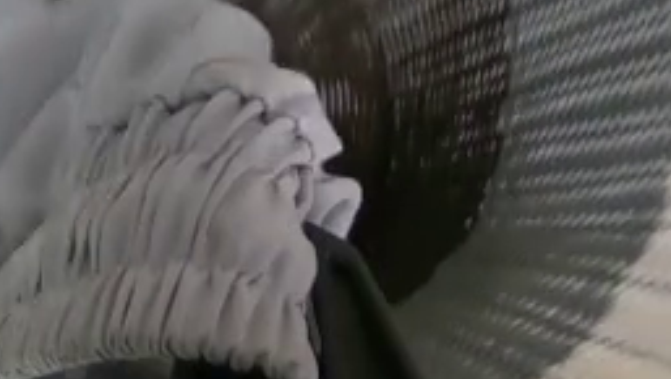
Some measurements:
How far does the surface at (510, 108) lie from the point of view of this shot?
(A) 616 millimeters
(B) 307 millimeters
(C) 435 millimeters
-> (A)
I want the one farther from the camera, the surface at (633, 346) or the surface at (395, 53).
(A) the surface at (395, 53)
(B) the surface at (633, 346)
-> (A)
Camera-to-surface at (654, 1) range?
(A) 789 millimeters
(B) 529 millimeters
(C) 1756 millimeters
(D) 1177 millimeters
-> (B)
